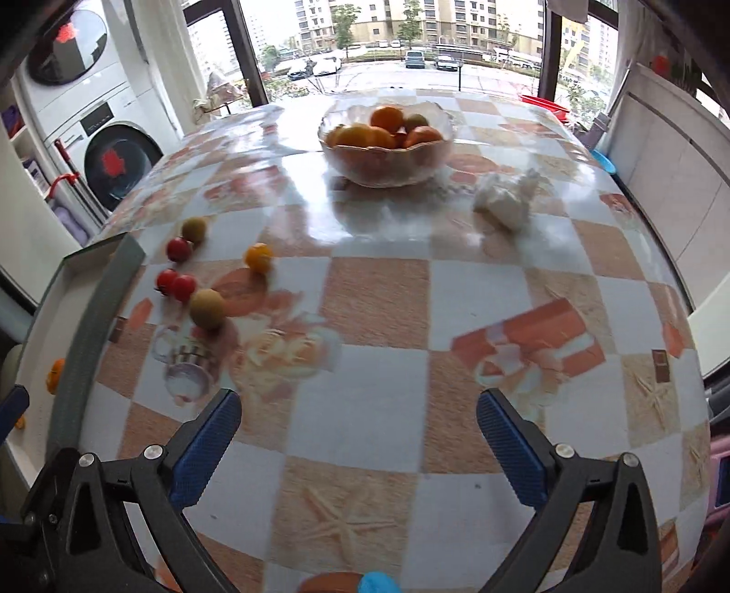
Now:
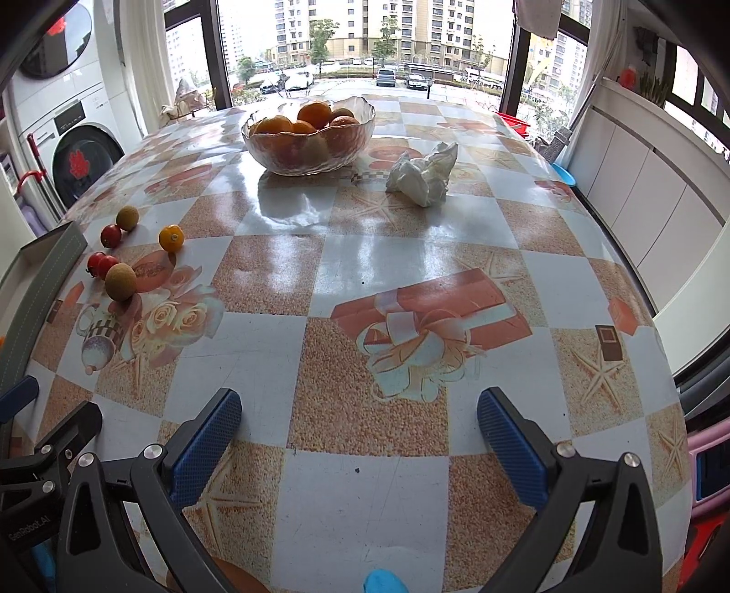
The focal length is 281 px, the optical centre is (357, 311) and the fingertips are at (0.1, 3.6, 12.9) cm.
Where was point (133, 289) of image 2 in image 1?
[222, 313]
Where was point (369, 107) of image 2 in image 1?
[447, 117]
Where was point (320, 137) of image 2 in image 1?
[408, 153]
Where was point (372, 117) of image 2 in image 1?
[452, 128]
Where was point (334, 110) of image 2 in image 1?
[407, 116]
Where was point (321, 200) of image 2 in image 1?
[412, 217]
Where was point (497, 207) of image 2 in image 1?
[573, 228]
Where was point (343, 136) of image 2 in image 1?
[432, 152]
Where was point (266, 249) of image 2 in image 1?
[371, 274]
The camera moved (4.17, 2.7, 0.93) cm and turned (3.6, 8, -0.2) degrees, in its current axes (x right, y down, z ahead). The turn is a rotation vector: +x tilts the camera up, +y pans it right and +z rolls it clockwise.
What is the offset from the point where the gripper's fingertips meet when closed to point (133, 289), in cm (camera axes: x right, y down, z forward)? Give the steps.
Match in image 1: (222, 313)
Lens distortion: too large to triangulate
Depth by eye ≈ 14.6 cm
Right of the camera ≈ -15.3 cm
Down from the camera ≈ -1.5 cm
From the fingertips = (right, down, depth) − fingertips = (-15.3, -1.5, 14.6) − (0.1, 3.6, 12.9) = (-15.4, -5.1, 1.7) cm
Is that point where the fingertips would close? no
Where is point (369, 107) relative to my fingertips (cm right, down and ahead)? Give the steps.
Match in image 1: (447, 117)
Lens distortion: significant, but it mostly cancels in the depth
With the camera's turn undone = (447, 117) rotated by (-3.6, -8, 0.2) degrees = (403, 148)
Disparity in y = 148 − 107 = 41 px
Pixels from centre = 148 − 311 = -163 px
Depth = (focal length × move down − pixels from centre × move ahead) / disparity = (281 × 2.7 − (-163) × 0.93) / 41 = (758.7 − (-151.59)) / 41 = 910.29 / 41 = 22.2 cm
Right of the camera ≈ 1.1 cm
Down from the camera ≈ -20.0 cm
From the fingertips = (right, down, depth) − fingertips = (1.1, -20.0, 22.2) − (0.1, 3.6, 12.9) = (1.0, -23.6, 9.3) cm
Is that point where the fingertips would close? no
